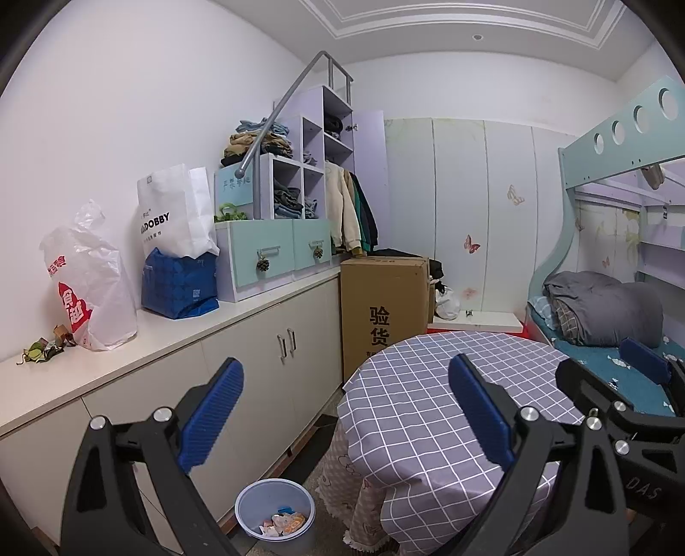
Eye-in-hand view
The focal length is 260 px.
(1) Give the 3D distance separating the spot at [249, 239] and the spot at [409, 214]. I need it in m.
Solution: 1.30
(2) Can you estimate how far the spot at [165, 400] is from the spot at [355, 82]? I need it in m.
Solution: 2.47
(3) What's the depth of the spot at [493, 275] in this frame? I need it in m.
Solution: 1.70
